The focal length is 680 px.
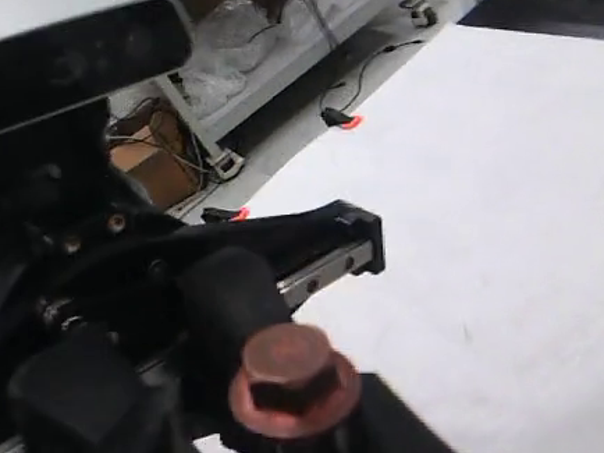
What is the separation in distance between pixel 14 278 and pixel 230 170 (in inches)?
97.25

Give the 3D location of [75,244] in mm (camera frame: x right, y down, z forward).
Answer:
(-61, 5, 179)

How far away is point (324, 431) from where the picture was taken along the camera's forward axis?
0.296 feet

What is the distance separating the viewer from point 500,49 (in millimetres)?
691

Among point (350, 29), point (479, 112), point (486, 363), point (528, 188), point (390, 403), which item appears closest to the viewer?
point (390, 403)

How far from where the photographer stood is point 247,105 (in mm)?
2667

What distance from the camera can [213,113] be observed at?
105.59 inches

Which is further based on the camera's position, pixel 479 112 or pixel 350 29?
pixel 350 29

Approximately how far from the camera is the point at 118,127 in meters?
2.81

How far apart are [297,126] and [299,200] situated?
1.96 meters

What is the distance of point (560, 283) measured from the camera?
441mm

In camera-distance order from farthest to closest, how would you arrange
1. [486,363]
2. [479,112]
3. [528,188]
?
[479,112], [528,188], [486,363]

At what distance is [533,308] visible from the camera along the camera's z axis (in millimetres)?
436

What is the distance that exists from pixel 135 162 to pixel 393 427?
102.97 inches

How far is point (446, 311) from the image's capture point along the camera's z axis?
470 millimetres

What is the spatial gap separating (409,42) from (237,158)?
2.564 ft

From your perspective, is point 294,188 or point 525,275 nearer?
point 525,275

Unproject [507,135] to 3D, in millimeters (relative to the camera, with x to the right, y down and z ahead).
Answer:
(169, -75, 582)

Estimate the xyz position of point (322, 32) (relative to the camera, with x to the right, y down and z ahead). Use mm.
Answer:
(76, -747, 2663)

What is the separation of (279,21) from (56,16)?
2.72 m

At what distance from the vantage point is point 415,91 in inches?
28.10

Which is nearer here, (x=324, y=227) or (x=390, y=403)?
(x=390, y=403)

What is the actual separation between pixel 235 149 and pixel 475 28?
2.03 m
